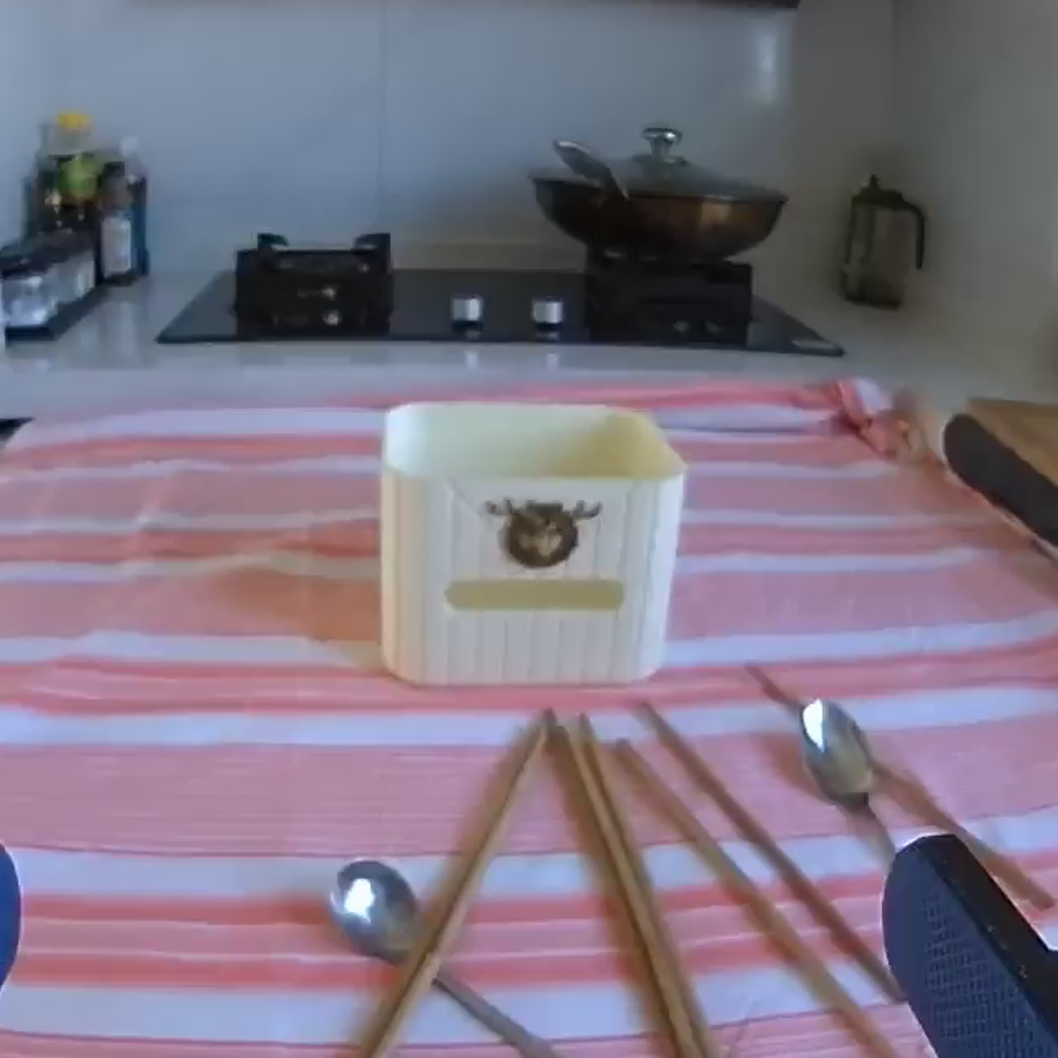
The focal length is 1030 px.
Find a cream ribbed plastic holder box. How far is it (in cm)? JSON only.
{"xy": [525, 519], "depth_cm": 52.7}
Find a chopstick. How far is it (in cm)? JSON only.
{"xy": [424, 960], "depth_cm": 38.4}
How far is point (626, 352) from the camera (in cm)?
105.1
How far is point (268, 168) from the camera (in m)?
1.429
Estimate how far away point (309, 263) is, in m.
1.214
